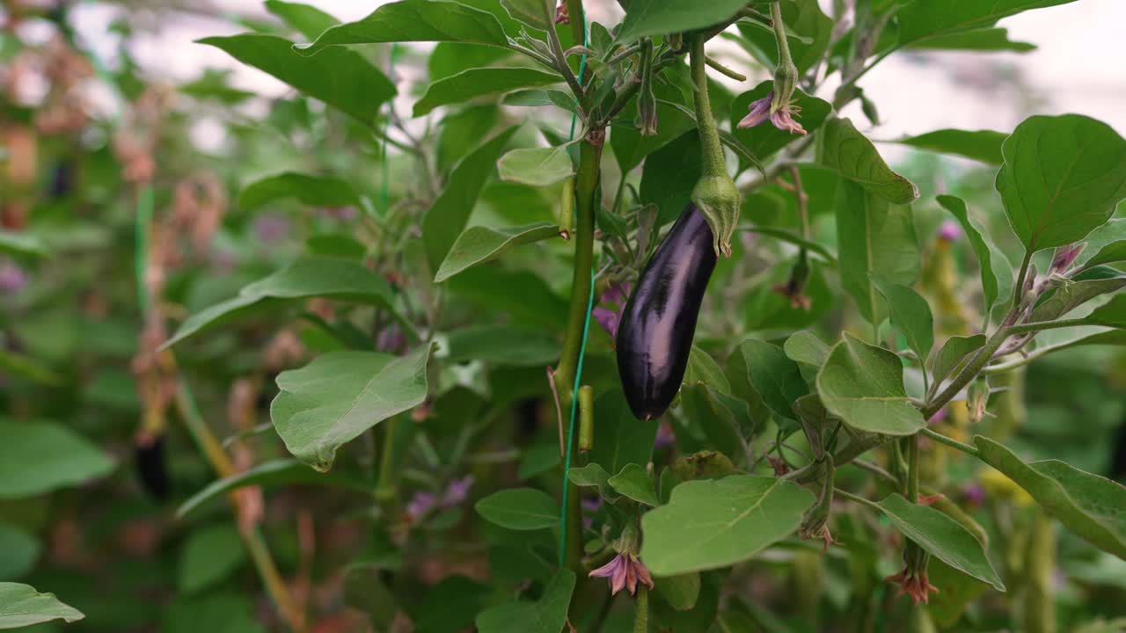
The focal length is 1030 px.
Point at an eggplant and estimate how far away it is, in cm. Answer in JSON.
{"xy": [664, 316], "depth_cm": 67.5}
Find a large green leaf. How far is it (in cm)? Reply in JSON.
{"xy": [293, 288], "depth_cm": 89.5}
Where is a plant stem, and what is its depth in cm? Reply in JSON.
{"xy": [705, 114], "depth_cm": 67.7}
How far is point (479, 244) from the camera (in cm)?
72.3
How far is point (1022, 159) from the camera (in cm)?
69.5
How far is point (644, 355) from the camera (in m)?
0.677
